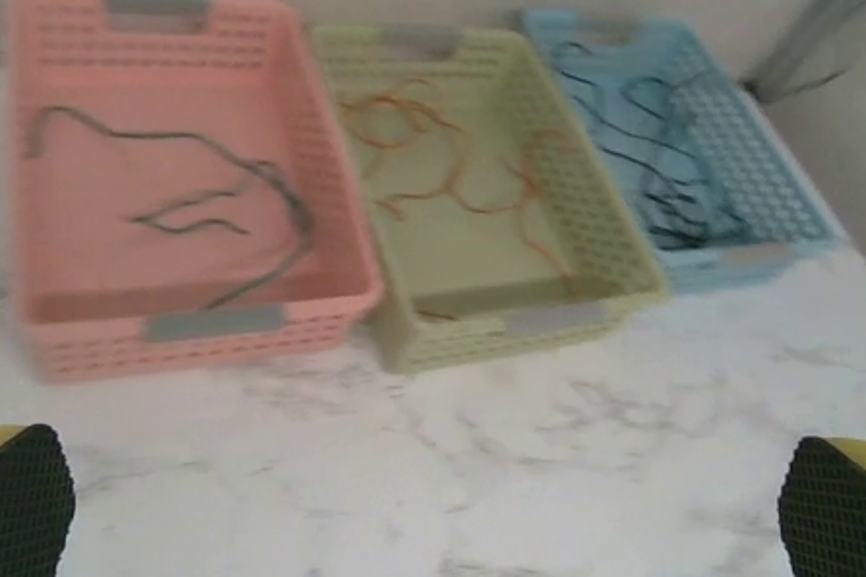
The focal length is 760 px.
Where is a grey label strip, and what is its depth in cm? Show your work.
Location: (186, 326)
Endpoints: (143, 331), (283, 315)
Size in the image = sqrt((283 - 143)^2 + (331 - 315)^2) = 141 px
Real size ≈ 7.8 cm
Distance = focal length * real size / size in the image = 760 * 7.8 / 141 = 42.0 cm
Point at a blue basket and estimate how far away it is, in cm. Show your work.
Location: (675, 124)
Endpoints: (619, 25), (767, 280)
Size in the image = sqrt((767 - 619)^2 + (280 - 25)^2) = 295 px
Real size ≈ 29.5 cm
Distance = focal length * real size / size in the image = 760 * 29.5 / 295 = 76.0 cm
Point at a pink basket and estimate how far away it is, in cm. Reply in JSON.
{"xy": [115, 293], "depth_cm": 50.6}
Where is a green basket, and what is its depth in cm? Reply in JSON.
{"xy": [471, 297], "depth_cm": 59.9}
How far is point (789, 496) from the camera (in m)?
0.094
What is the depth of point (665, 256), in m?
0.575
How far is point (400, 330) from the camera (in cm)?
49.6
